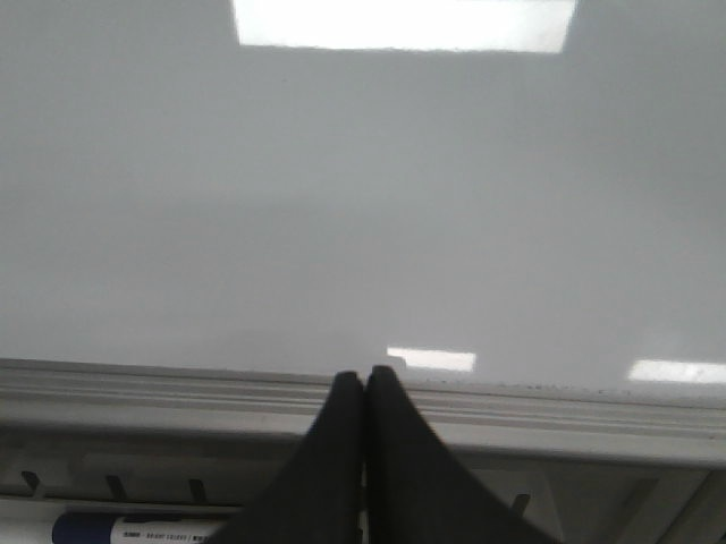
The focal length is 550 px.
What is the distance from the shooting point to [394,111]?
0.627 feet

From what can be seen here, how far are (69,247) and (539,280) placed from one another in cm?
15.8

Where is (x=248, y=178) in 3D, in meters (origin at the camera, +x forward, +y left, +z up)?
(0.187, 0.040, 0.028)

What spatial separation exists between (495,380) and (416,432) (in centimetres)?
10.6

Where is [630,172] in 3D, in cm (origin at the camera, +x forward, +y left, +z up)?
(19.6, -9.2, 3.1)

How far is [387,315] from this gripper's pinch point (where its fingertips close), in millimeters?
73

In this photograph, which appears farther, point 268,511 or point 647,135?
point 647,135

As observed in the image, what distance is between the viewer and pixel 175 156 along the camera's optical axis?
187mm

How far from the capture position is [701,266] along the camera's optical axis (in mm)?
196

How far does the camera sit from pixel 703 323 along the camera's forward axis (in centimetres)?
19.5

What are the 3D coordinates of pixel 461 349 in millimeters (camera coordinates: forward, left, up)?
(189, -32, -30)

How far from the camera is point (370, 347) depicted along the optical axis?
0.187 metres

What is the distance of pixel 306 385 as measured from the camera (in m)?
0.182

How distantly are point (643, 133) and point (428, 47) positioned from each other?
8.0 centimetres

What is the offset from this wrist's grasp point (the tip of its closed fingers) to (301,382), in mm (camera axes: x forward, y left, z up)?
(66, 23, -9)

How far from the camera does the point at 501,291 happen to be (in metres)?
0.191

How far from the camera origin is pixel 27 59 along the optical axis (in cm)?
18.6

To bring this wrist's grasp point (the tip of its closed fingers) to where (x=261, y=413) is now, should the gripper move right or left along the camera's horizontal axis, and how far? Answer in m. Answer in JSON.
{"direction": "left", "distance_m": 0.035}

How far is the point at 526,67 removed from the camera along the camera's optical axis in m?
0.194

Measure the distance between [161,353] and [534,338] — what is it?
0.125 meters

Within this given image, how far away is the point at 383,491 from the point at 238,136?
5.61 inches

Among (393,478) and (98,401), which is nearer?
(393,478)

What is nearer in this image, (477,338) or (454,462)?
(454,462)

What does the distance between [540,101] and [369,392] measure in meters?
0.135

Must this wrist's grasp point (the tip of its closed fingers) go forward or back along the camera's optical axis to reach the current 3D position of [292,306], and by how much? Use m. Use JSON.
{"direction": "forward", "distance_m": 0.068}
